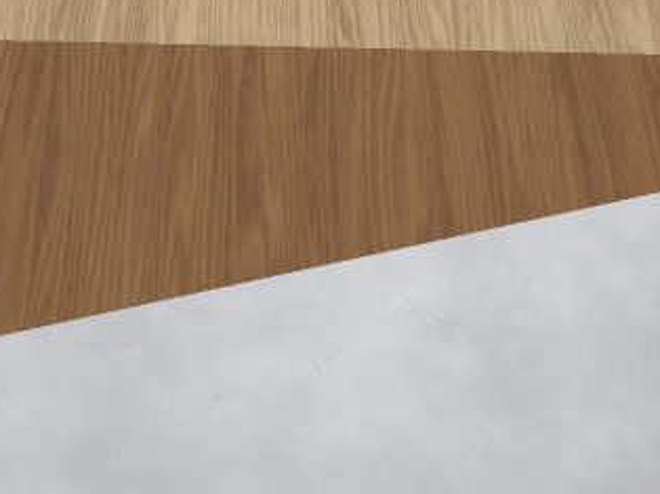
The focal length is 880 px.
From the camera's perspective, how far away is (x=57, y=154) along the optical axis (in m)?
0.369

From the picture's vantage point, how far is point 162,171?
1.202 ft

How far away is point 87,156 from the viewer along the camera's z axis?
14.52 inches

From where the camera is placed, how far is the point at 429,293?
34.0 centimetres

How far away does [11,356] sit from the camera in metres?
0.321

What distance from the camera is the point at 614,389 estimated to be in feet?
1.054

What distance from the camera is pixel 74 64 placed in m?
0.394
